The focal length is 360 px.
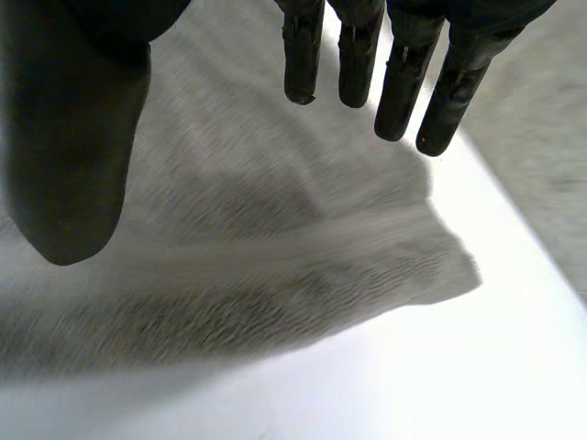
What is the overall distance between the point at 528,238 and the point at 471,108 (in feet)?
0.775

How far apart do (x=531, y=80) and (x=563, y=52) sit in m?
0.048

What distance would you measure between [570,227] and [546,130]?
14.9cm

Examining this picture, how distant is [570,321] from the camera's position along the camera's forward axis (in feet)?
1.488

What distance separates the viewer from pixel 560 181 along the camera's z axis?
52.9 cm

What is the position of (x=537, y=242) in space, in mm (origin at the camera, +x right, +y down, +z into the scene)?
(375, 39, 545)

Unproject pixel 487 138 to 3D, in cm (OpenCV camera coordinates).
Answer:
(32.9, -13.1, 59.9)

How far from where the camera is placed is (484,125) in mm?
600

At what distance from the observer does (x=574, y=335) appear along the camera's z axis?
0.437 meters

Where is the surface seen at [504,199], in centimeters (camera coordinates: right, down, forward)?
(33.9, -2.8, 56.7)

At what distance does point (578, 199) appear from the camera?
1.692ft

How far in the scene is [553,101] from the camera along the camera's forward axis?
0.528 meters

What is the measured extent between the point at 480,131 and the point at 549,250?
0.219m

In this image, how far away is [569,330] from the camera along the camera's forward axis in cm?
43.6

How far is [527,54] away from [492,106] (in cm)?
8.6

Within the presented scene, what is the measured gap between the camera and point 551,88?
1.735 ft

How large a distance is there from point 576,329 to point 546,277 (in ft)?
0.233

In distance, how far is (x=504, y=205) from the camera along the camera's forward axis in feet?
1.803
